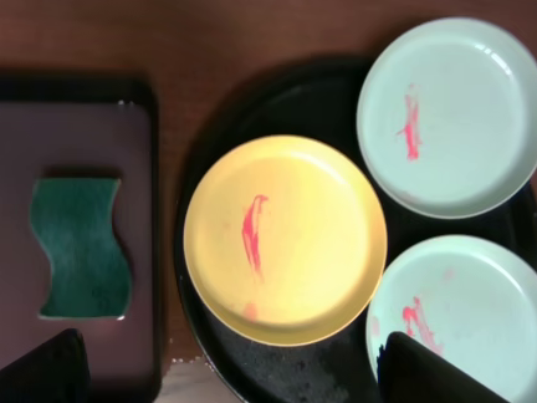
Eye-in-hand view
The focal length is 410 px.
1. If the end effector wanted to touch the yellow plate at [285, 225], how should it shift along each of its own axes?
Right: 4.8 centimetres, then down: 10.7 centimetres, then forward: 26.2 centimetres
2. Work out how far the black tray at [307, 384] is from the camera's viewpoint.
36.8 centimetres
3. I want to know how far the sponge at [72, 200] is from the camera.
32.8 centimetres
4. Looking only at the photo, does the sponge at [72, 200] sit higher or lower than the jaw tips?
Higher
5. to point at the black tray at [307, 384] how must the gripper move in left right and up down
Right: 6.8 centimetres, then down: 23.3 centimetres
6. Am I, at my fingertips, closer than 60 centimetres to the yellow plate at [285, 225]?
Yes
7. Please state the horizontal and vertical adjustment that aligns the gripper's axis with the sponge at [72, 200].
Left: 13.1 centimetres, then down: 6.6 centimetres
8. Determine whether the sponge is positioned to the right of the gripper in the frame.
No
